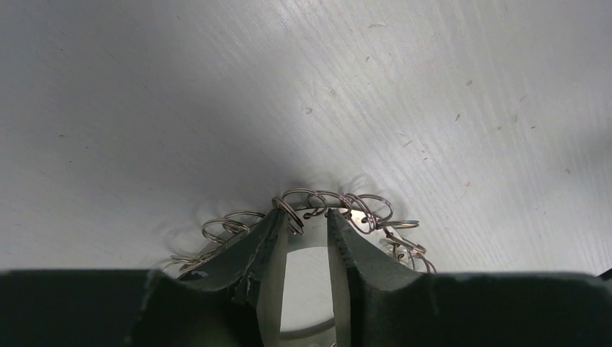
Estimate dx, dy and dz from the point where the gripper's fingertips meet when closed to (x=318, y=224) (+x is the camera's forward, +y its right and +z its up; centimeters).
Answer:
(1.9, 0.6, -0.7)

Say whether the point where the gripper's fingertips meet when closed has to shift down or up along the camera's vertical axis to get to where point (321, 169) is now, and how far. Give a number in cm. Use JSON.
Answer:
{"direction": "up", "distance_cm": 2.2}

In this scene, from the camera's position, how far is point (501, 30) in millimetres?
131

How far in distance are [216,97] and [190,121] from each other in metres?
0.014

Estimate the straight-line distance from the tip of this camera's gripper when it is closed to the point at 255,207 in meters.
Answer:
0.026

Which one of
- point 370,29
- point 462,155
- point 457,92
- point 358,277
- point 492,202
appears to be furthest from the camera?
point 492,202

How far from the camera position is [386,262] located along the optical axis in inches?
3.29

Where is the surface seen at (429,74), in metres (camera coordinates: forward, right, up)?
(0.135, 0.052, 0.044)

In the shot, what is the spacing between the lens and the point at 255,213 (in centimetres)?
15.5

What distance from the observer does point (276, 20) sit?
0.362 ft

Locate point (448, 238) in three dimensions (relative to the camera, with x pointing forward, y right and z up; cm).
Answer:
(20.2, 9.0, -4.1)

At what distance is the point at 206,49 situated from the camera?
0.111 m

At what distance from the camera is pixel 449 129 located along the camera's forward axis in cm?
15.4

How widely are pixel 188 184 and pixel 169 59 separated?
2.12 inches

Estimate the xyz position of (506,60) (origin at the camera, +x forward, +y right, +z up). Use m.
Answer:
(0.139, 0.088, 0.052)

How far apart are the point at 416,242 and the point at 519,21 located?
0.420 feet

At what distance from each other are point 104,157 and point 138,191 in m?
0.020

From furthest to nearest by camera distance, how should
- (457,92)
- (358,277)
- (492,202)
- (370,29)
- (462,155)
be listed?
(492,202) > (462,155) > (457,92) > (370,29) > (358,277)

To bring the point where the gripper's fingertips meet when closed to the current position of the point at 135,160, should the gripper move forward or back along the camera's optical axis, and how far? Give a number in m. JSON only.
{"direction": "back", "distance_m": 0.022}

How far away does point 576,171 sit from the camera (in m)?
0.194

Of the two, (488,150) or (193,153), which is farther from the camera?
(488,150)

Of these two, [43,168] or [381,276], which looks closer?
[381,276]

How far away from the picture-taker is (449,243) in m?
0.205

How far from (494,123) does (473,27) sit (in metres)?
0.052

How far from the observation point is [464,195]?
18.3cm

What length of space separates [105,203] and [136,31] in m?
0.075

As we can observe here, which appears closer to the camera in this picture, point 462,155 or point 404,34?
point 404,34
